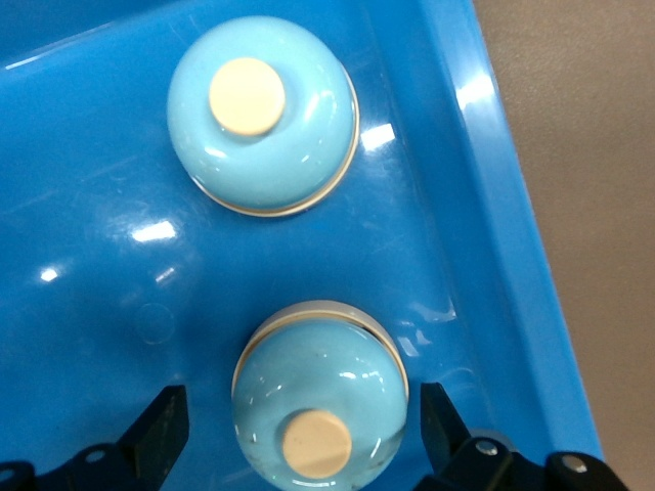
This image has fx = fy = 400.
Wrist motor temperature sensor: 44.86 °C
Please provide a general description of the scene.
Two rounded, glossy light blue objects with cream circular tops rest in a shiny blue tray. Two black gripper fingers reach in from the bottom edge of the view. A plain brownish surface is visible beyond the tray on the right.
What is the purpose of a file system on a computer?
A file system organises how data is stored on and retrieved from a storage device.
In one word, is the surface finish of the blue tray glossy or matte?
Glossy
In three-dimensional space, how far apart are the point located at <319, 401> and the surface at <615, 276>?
Approx. 123 millimeters
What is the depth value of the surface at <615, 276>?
Approx. 151 millimeters
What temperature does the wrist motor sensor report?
44.86 °C
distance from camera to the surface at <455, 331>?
Approx. 151 millimeters
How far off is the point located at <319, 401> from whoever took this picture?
Approx. 114 millimeters
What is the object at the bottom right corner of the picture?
It is a black gripper finger fitted with metal screws.
